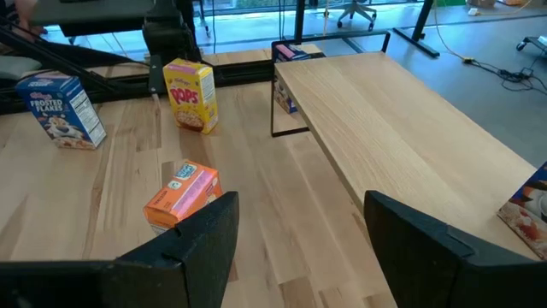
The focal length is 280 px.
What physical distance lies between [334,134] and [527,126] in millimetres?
2484

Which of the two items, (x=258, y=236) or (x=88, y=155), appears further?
(x=88, y=155)

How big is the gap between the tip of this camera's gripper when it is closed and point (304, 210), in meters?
0.31

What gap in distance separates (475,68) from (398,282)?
10.957 feet

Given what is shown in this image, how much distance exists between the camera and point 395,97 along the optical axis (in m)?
0.37

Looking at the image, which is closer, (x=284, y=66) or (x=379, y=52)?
(x=284, y=66)

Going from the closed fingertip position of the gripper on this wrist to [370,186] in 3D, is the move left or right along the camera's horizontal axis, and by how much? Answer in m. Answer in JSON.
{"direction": "right", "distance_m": 0.076}

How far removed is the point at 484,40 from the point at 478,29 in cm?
38.4

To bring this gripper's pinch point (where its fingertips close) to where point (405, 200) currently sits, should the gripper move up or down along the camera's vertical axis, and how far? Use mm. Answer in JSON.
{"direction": "down", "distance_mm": 24}

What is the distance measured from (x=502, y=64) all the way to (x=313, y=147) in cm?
324.9

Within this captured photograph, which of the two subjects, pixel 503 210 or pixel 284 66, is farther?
pixel 284 66

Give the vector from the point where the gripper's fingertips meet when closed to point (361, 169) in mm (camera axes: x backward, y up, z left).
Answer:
(-166, 3, -71)

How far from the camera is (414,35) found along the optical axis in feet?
10.10

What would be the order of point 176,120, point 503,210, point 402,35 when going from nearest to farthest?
point 503,210 < point 176,120 < point 402,35

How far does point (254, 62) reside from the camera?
2.340 feet

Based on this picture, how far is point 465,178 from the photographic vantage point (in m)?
0.27

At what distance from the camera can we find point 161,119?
0.56m

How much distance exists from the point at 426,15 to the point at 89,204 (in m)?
3.47

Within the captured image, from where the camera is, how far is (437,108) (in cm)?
35.6

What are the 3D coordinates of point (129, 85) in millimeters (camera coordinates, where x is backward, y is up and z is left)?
(-614, 153, 333)

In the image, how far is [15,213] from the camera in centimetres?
39.2

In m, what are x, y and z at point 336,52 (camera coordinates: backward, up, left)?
(-2.836, 1.037, -0.593)

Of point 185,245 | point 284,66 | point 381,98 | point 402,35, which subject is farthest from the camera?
point 402,35

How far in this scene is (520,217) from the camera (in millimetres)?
221

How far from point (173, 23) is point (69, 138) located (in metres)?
0.28

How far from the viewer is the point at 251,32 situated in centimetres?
307.1

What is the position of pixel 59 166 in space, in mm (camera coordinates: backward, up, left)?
(-461, -21, 369)
